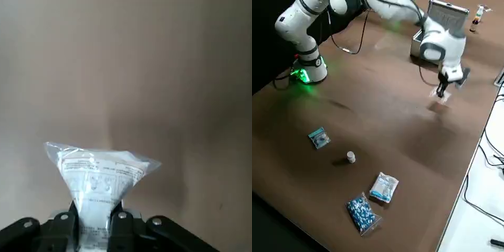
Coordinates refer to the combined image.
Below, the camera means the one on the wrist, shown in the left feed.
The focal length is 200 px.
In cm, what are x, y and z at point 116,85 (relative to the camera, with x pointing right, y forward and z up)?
(-1.0, 20.5, 4.1)

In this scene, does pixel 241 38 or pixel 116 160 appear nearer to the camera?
pixel 116 160

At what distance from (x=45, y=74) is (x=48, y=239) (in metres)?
0.17

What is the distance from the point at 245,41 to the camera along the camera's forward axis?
8.01 inches

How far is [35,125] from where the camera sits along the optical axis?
20.7 cm

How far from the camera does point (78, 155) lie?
0.13 m

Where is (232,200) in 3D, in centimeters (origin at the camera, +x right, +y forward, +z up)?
(10.8, 21.5, -7.7)

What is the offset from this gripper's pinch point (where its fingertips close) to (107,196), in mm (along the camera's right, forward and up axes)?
(9, -36, 14)

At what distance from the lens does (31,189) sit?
0.21 m

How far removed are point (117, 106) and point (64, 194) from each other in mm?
109

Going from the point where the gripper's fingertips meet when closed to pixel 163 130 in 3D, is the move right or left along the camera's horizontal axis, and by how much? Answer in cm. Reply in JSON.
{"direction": "right", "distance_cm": 5.8}

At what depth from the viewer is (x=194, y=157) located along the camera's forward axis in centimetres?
21.1

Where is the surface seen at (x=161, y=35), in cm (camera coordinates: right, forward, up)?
(3.4, 20.2, 8.8)

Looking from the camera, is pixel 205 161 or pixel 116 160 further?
pixel 205 161

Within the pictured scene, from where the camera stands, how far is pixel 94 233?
4.39 inches

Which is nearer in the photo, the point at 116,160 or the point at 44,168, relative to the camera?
the point at 116,160

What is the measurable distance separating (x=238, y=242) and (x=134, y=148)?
145 millimetres

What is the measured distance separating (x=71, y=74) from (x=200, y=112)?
134mm

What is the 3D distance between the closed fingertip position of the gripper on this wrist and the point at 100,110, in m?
0.09

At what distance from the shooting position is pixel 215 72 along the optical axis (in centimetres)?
20.5

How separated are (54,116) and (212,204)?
7.32 inches

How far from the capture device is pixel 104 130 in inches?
8.17

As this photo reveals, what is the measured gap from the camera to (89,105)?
20.6 cm

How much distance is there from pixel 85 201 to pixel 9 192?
14.3 cm

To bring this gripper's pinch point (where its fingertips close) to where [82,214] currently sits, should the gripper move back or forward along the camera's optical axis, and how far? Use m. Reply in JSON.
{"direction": "back", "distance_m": 0.040}
